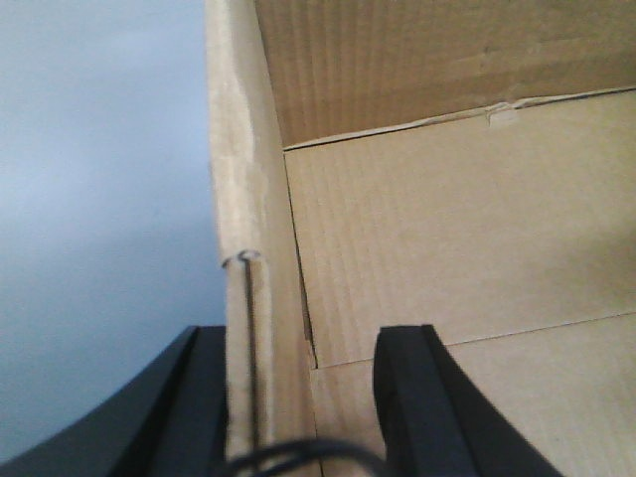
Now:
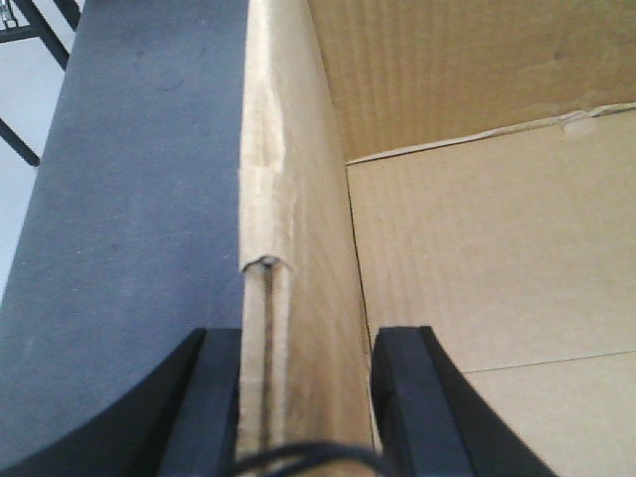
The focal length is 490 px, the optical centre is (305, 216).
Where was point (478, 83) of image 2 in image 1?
[413, 73]
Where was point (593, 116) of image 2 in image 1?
[516, 108]
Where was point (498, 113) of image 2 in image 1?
[430, 102]
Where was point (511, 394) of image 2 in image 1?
hidden
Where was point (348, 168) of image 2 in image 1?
[286, 154]
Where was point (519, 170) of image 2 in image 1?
[448, 158]
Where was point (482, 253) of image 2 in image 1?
[415, 238]
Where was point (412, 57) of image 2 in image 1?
[353, 44]
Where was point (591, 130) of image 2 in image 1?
[513, 121]
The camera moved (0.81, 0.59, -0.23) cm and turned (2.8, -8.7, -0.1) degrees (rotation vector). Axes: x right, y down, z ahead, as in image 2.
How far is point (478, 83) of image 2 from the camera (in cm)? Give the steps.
Match in image 1: (413, 73)
Lens distortion: small
With the camera's turn undone = (413, 73) rotated by (-2.8, 8.7, 0.1) degrees = (493, 93)
Parallax in x = 493 - 478 = 15 px
Pixels from centre = 493 - 305 = 188 px
Depth = (focal length * move right - pixels from centre * move ahead) / parallax = (490 * 0.81 - 188 * (-0.23)) / 15 = (396.9 - (-43.24)) / 15 = 440.14 / 15 = 29.3 cm
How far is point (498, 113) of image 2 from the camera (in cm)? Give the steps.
Match in image 1: (430, 102)
Lens distortion: small
With the camera's turn undone = (430, 102) rotated by (-2.8, 8.7, 0.1) degrees = (512, 122)
Parallax in x = 512 - 498 = 14 px
Pixels from centre = 512 - 305 = 207 px
Depth = (focal length * move right - pixels from centre * move ahead) / parallax = (490 * 0.81 - 207 * (-0.23)) / 14 = (396.9 - (-47.61)) / 14 = 444.51 / 14 = 31.8 cm
